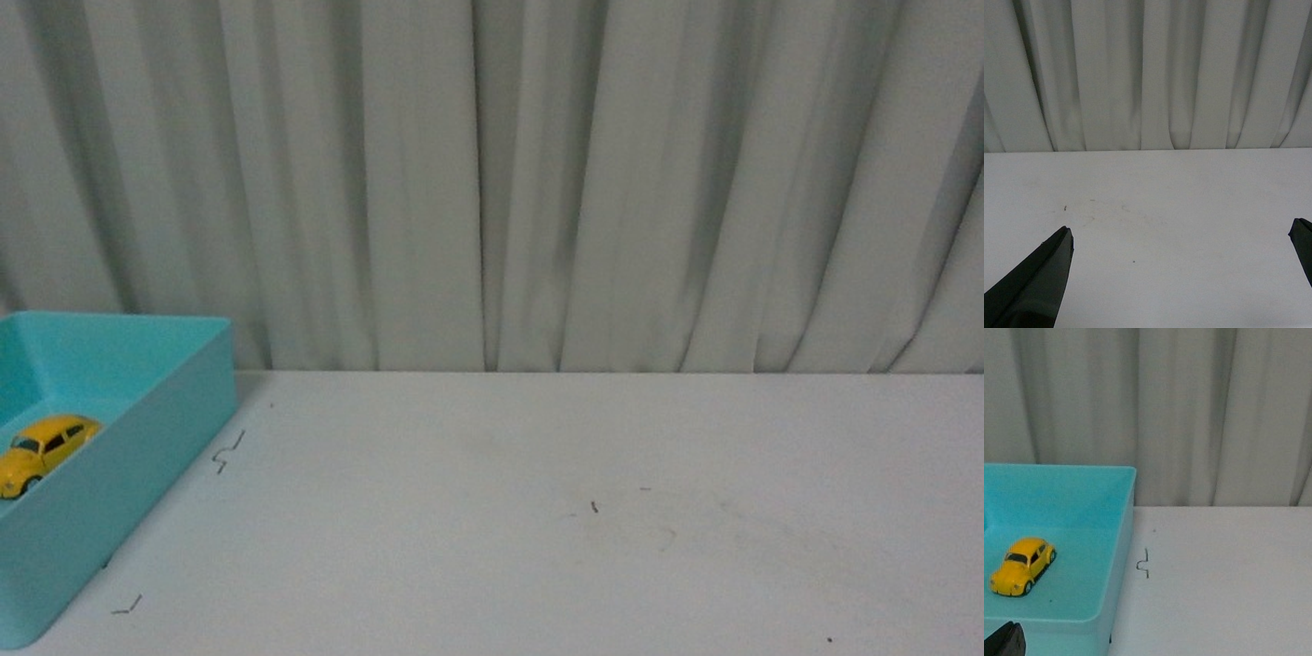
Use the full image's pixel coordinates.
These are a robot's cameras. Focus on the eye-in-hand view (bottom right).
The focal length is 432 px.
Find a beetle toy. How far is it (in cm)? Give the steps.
Location: (1022, 565)
Endpoints: (1000, 594), (1042, 539)
Size in the image = sqrt((1042 - 1000)^2 + (594 - 539)^2) = 69 px
Actual size: about 8.0 cm
Depth = focal length * actual size / size in the image = 432 * 8.0 / 69 = 50.1 cm
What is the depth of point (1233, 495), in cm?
65.6
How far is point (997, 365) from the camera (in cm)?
54.4
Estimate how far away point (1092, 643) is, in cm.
33.7
